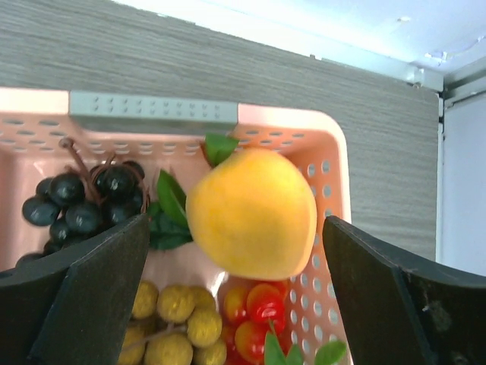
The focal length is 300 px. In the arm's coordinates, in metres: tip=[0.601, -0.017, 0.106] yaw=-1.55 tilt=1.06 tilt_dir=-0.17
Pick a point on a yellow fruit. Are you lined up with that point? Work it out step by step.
Yellow fruit: pixel (252, 211)
Going straight down, the gripper lands at: (231, 222)
Error right in the picture ~ 0.010 m
Error up in the picture ~ 0.006 m
Picture right, in the arm's axes = (cos(yaw), sin(yaw)) = (cos(-1.55), sin(-1.55)) = (0.021, -1.000)
Picture up, in the arm's axes = (-sin(yaw), cos(yaw)) = (1.000, 0.021)
Move = error right * picture right + error up * picture up = 0.010 * (0.021, -1.000) + 0.006 * (1.000, 0.021) = (0.006, -0.010) m
Goal = tip + move = (0.601, -0.017) + (0.006, -0.010) = (0.607, -0.027) m
Distance to move = sqrt(0.006**2 + (-0.010)**2) = 0.012 m
Lined up (within 0.02 m)? 0.012 < 0.02, so yes
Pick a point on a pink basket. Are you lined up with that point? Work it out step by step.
Pink basket: pixel (105, 123)
Going straight down, the gripper lands at: (231, 222)
Error right in the picture ~ -0.064 m
Error up in the picture ~ 0.047 m
Picture right, in the arm's axes = (cos(yaw), sin(yaw)) = (cos(-1.55), sin(-1.55)) = (0.021, -1.000)
Picture up, in the arm's axes = (-sin(yaw), cos(yaw)) = (1.000, 0.021)
Move = error right * picture right + error up * picture up = -0.064 * (0.021, -1.000) + 0.047 * (1.000, 0.021) = (0.046, 0.065) m
Goal = tip + move = (0.601, -0.017) + (0.046, 0.065) = (0.647, 0.048) m
Distance to move = sqrt(0.046**2 + 0.065**2) = 0.080 m
Lined up (within 0.02 m)? 0.080 >= 0.02, so no
